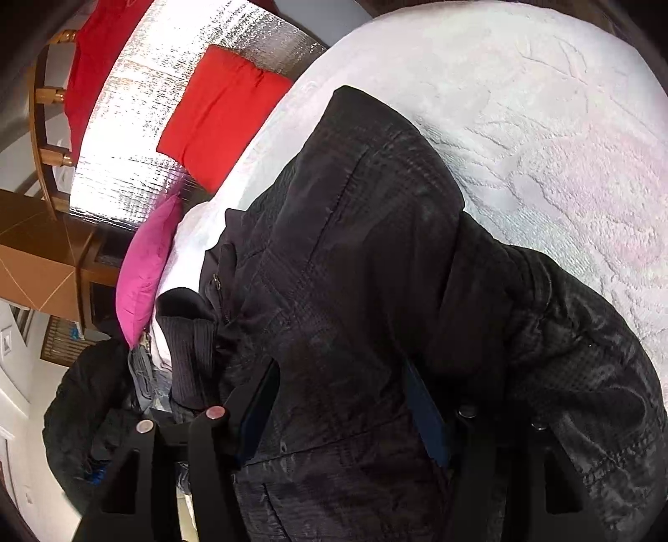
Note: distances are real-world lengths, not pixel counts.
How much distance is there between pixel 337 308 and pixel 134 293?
63.5 cm

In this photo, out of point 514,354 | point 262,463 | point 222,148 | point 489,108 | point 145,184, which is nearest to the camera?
point 514,354

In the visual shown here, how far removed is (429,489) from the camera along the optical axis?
0.305ft

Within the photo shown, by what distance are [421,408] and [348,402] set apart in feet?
0.20

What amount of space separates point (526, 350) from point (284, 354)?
0.15 metres

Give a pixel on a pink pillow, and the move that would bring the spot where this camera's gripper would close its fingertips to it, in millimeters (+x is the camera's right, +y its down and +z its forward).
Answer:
(146, 267), offset (-453, -98, 355)

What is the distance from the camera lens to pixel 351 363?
14.0 cm

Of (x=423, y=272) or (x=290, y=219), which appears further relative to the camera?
(x=290, y=219)

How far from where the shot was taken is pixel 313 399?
6.10 inches

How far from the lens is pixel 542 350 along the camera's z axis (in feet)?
0.24

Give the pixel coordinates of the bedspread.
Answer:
(543,125)

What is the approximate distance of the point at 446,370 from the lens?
0.10 m

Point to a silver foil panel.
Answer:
[167, 63]

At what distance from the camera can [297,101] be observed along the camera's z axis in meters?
0.36

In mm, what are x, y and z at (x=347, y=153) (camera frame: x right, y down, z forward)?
(6, -77, 127)

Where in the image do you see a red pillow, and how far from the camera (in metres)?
(220, 113), 0.519 metres

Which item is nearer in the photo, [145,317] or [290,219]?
[290,219]

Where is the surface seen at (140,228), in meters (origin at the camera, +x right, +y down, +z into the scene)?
(-0.605, -0.199, 0.598)

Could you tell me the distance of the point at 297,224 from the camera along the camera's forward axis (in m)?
0.16

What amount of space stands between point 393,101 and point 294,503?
1.144 ft

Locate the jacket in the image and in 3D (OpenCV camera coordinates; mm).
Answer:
[355,250], at (9, -21, 128)

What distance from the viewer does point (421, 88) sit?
162 mm
